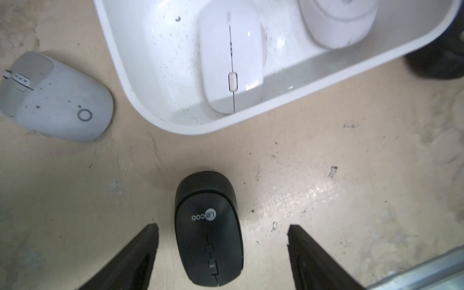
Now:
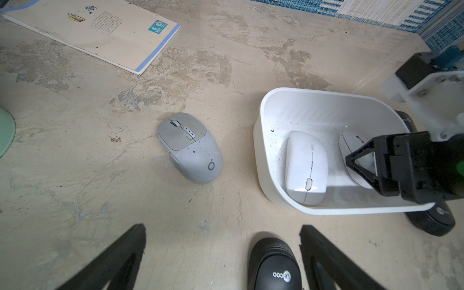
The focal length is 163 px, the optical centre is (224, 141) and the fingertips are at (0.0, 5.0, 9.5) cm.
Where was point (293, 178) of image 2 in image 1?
[212, 83]
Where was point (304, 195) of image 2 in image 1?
[232, 101]
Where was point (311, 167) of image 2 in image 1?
[231, 53]
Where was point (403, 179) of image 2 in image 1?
out of view
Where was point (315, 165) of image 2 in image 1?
[237, 47]
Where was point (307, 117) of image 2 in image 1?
out of view
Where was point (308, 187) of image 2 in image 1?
[234, 86]
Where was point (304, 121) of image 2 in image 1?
out of view
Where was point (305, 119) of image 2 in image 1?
out of view
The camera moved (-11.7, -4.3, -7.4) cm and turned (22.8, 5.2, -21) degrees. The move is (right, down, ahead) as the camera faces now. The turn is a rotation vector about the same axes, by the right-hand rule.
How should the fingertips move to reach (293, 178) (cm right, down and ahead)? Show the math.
Same point in image 1: (212, 83)
Lens distortion: small
With the camera's turn undone = (212, 83) rotated by (-22.8, -5.2, 21) degrees = (207, 146)
Parallax in x = 207 - 293 = -86 px
Pixels from centre = 207 - 224 = -17 px
Depth = (focal length * move right - pixels from centre * move ahead) / parallax = (163 * (-11.7) - (-17) * (-7.4)) / (-86) = (-1907.1 - 125.8) / (-86) = -2032.9 / (-86) = 23.6 cm
Right of the camera: about 10.1 cm
Down from the camera: about 5.2 cm
Offset = (right, down, depth) - fingertips = (10.1, 5.2, 23.6) - (0.0, 5.0, 9.5) = (10.1, 0.2, 14.1) cm
Between the fingers? no
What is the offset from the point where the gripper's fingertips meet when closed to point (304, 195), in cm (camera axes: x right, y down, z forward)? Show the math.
Same point in image 1: (232, 101)
Lens distortion: small
With the camera's turn undone = (232, 101) rotated by (-22.8, -5.2, 21) degrees = (219, 168)
Parallax in x = 219 - 304 = -85 px
Pixels from centre = 219 - 224 = -5 px
Depth = (focal length * move right - pixels from centre * move ahead) / parallax = (163 * (-11.7) - (-5) * (-7.4)) / (-85) = (-1907.1 - 37) / (-85) = -1944.1 / (-85) = 22.9 cm
Right of the camera: about 11.3 cm
Down from the camera: about 7.2 cm
Offset = (right, down, depth) - fingertips = (11.3, 7.2, 22.9) - (0.0, 5.0, 9.5) = (11.3, 2.2, 13.4) cm
Between the fingers? no
